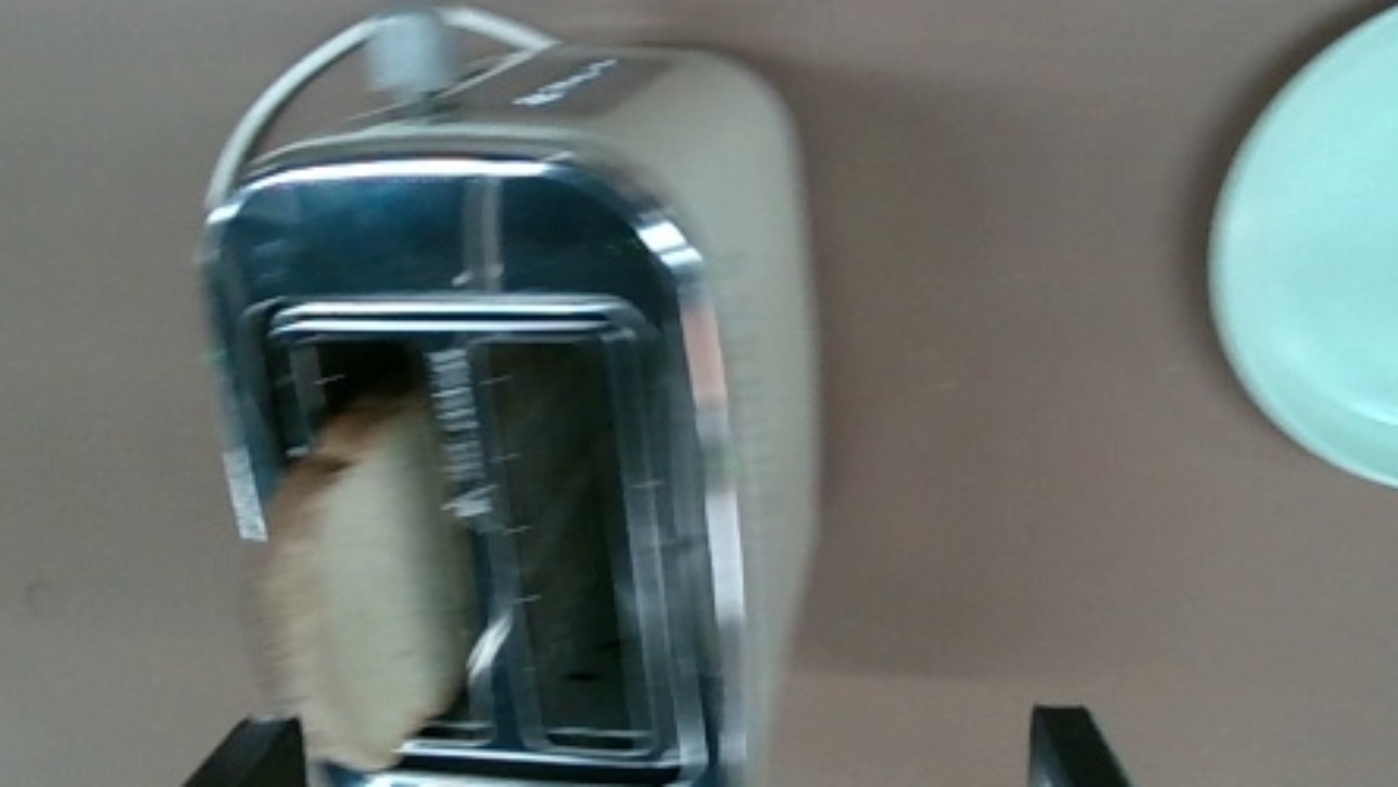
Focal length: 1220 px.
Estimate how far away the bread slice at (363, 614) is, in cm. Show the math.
Real size ≈ 10.6 cm
Endpoints: (348, 411), (376, 768)
Size in pixels = √((376 - 348)² + (768 - 411)²) = 358 px
Depth = focal length · real size / size in pixels = 1220 · 10.6 / 358 = 36.1 cm
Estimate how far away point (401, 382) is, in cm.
35.6
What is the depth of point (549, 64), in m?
0.443
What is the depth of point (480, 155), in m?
0.321
